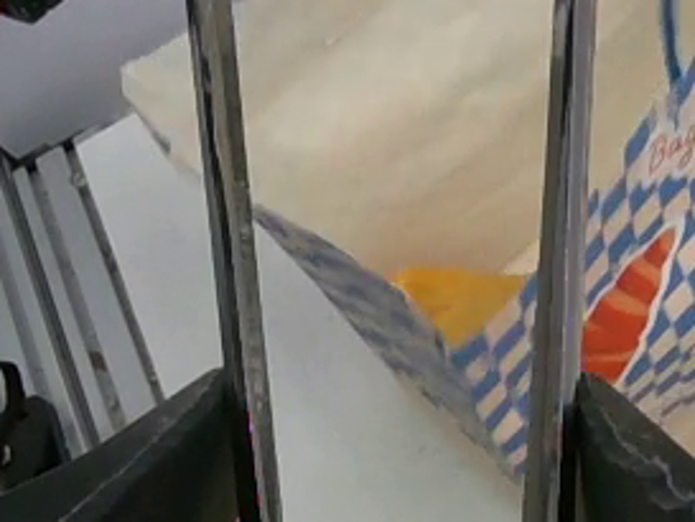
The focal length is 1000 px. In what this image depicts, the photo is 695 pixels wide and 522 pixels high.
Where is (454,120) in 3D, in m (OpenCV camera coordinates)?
(0.041, -0.053, 0.377)

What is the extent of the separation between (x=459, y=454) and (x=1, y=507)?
0.430 meters

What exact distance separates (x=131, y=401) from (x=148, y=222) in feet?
0.388

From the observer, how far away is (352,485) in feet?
1.714

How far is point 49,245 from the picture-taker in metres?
0.677

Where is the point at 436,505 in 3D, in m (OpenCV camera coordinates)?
(0.046, 0.124, 0.502)

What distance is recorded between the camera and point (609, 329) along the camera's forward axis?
299mm

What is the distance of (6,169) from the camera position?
0.719 meters

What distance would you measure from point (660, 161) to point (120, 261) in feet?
1.444

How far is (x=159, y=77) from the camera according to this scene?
0.293 m

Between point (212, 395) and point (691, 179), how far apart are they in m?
0.191

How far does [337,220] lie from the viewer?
1.216ft

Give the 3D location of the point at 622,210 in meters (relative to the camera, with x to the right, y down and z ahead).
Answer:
(0.074, -0.014, 0.263)

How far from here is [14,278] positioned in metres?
0.664

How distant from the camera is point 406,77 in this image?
14.09 inches

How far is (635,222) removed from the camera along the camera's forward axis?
0.889ft
